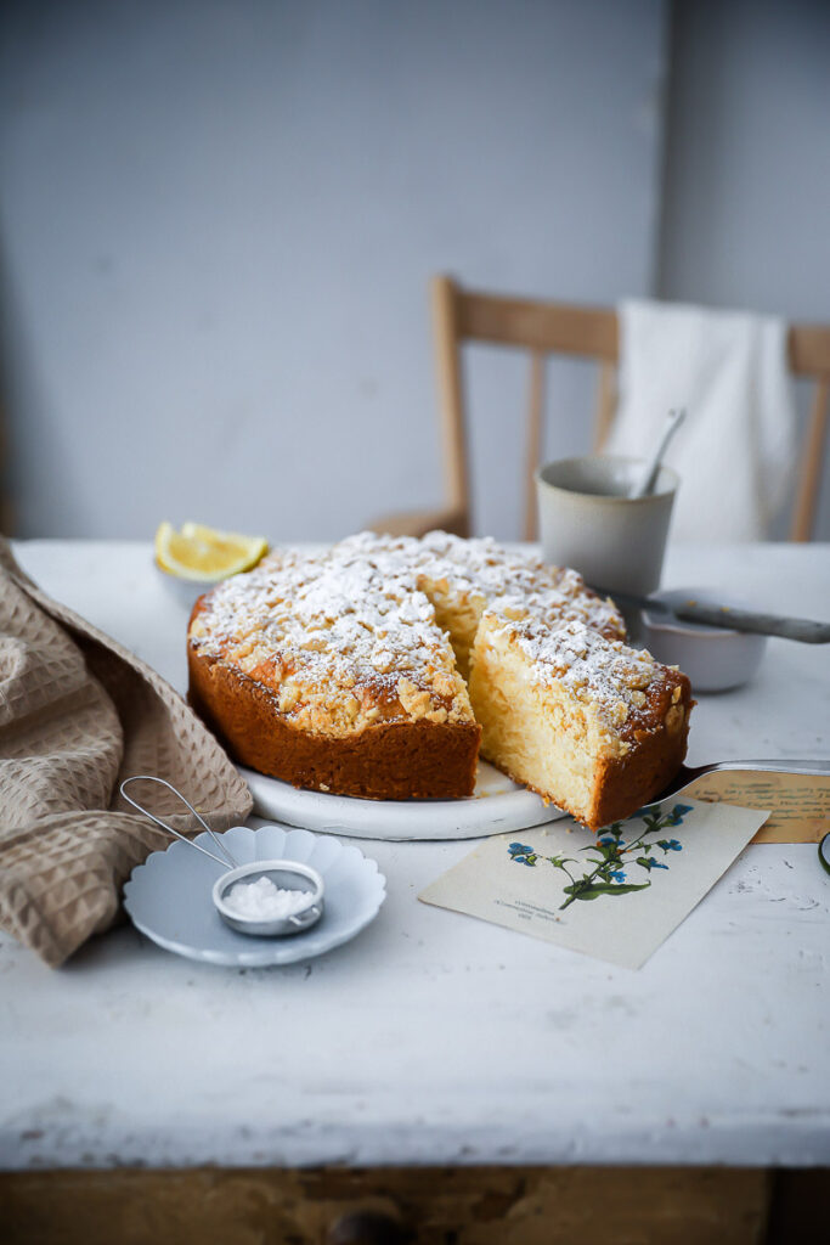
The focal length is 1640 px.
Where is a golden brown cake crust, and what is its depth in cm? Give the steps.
Pixel: (405, 682)
Edge pixels: (188, 644), (688, 705)
Size in the image = √((688 - 188)² + (705 - 644)²) = 504 px
Physical size ≈ 24.7 cm
Distance = focal length · physical size / size in the image = 1640 · 24.7 / 504 = 80.4 cm
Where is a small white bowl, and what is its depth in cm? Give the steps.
Pixel: (703, 643)
Edge pixels: (643, 610), (755, 672)
Size in the image = √((755 - 643)² + (672 - 610)²) = 128 px
Physical size ≈ 7.1 cm
Distance = focal length · physical size / size in the image = 1640 · 7.1 / 128 = 91.0 cm
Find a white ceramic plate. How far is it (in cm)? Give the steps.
Pixel: (410, 813)
Edge pixels: (255, 806), (564, 813)
Size in the image = √((564 - 255)² + (813 - 806)²) = 309 px
Physical size ≈ 14.7 cm
Distance = focal length · physical size / size in the image = 1640 · 14.7 / 309 = 78.0 cm
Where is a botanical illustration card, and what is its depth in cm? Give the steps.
Pixel: (600, 877)
Edge pixels: (418, 896), (762, 824)
Size in the image = √((762 - 418)² + (896 - 824)²) = 351 px
Physical size ≈ 16.1 cm
Distance = focal length · physical size / size in the image = 1640 · 16.1 / 351 = 75.2 cm
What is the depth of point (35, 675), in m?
0.823
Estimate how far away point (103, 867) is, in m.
0.699
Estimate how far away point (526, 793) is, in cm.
79.5
